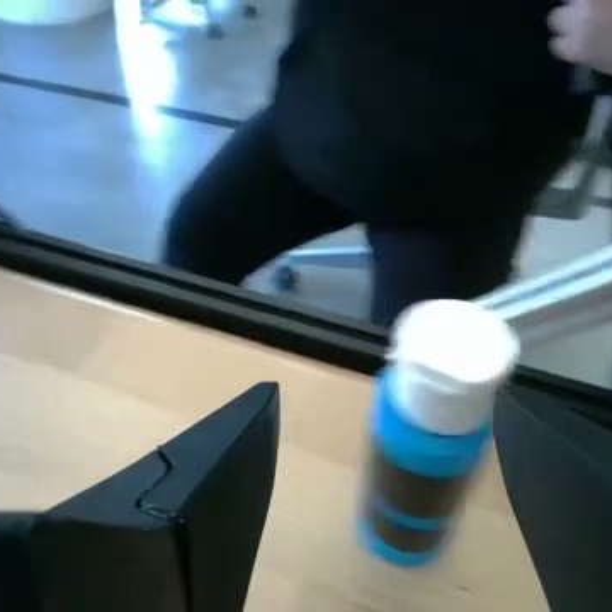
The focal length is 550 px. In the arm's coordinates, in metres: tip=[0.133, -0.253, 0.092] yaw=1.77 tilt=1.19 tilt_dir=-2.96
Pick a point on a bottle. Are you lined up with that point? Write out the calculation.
Bottle: pixel (424, 449)
Going straight down, the gripper lands at: (352, 606)
Gap right in the picture ≈ 0.014 m
Gap up in the picture ≈ 0.012 m
Picture right, in the arm's axes = (cos(yaw), sin(yaw)) = (cos(1.77), sin(1.77)) = (-0.198, 0.980)
Picture up, in the arm's axes = (-sin(yaw), cos(yaw)) = (-0.980, -0.198)
Move = gap right × picture right + gap up × picture up = 0.014 × (-0.198, 0.980) + 0.012 × (-0.980, -0.198) = (-0.015, 0.011) m
Goal = tip + move = (0.133, -0.253) + (-0.015, 0.011) = (0.118, -0.242) m
Distance to move = √((-0.015)² + 0.011²) = 0.019 m
Lined up (within 0.02 m)? 0.019 < 0.02, so yes
